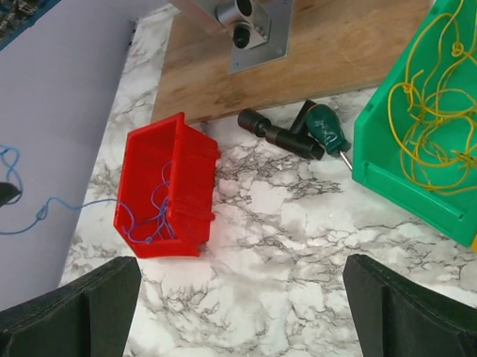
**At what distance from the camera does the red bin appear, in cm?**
Looking through the camera, the red bin is about 47.1 cm away.

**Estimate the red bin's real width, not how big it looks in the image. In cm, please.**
The real width of the red bin is roughly 13.2 cm.

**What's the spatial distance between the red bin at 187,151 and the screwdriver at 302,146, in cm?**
As the crow flies, the red bin at 187,151 to the screwdriver at 302,146 is 15.1 cm.

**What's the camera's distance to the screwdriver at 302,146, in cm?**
The screwdriver at 302,146 sits 40.9 cm from the camera.

